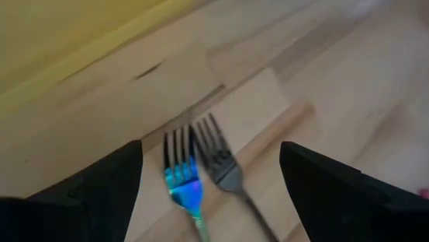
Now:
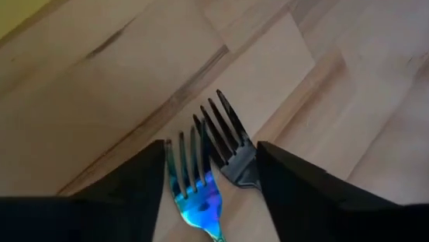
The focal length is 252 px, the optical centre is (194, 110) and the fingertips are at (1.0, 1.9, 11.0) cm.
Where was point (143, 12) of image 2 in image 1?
[170, 57]
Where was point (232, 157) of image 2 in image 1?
[216, 165]
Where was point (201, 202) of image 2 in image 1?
[187, 184]
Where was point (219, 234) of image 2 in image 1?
[199, 216]
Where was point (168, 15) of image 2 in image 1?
[187, 60]
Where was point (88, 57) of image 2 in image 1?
[134, 80]
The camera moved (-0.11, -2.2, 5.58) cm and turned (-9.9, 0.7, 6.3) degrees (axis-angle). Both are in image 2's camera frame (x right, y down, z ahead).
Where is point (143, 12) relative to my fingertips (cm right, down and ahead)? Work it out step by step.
In image 1: (170, 57)
Lens distortion: small
With the camera's turn undone = (170, 57) rotated by (9.9, -0.7, -6.3) degrees = (157, 13)
Disparity in x = 157 - 143 = 14 px
Pixels from centre = 157 - 194 = -37 px
Depth = (focal length × move right - pixels from centre × move ahead) / disparity = (252 × (-0.11) - (-37) × 5.58) / 14 = (-27.72 - (-206.46)) / 14 = 178.74 / 14 = 12.8 cm
Right of the camera = (x - centre x) × depth / focal length = (143 - 194) × 12.8 / 252 = -2.6 cm
Down from the camera = (y - centre y) × depth / focal length = (12 - 110) × 12.8 / 252 = -5.0 cm
Offset = (right, down, depth) - fingertips = (-2.6, -5.0, 12.8) - (1.0, 1.9, 11.0) = (-3.6, -6.9, 1.8) cm
Is that point where the fingertips would close? no
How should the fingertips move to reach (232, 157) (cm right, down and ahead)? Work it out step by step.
In image 1: (216, 165)
Lens distortion: small
With the camera's turn undone = (216, 165) rotated by (9.9, -0.7, -6.3) degrees = (216, 118)
Disparity in y = 118 - 157 = -39 px
Pixels from centre = 118 - 110 = 8 px
Depth = (focal length × move down - pixels from centre × move ahead) / disparity = (252 × (-2.2) - 8 × 5.58) / (-39) = (-554.4 - 44.64) / (-39) = -599.04 / (-39) = 15.4 cm
Right of the camera = (x - centre x) × depth / focal length = (232 - 194) × 15.4 / 252 = 2.3 cm
Down from the camera = (y - centre y) × depth / focal length = (157 - 110) × 15.4 / 252 = 2.9 cm
Offset = (right, down, depth) - fingertips = (2.3, 2.9, 15.4) - (1.0, 1.9, 11.0) = (1.3, 1.0, 4.4) cm
Is that point where the fingertips would close? no
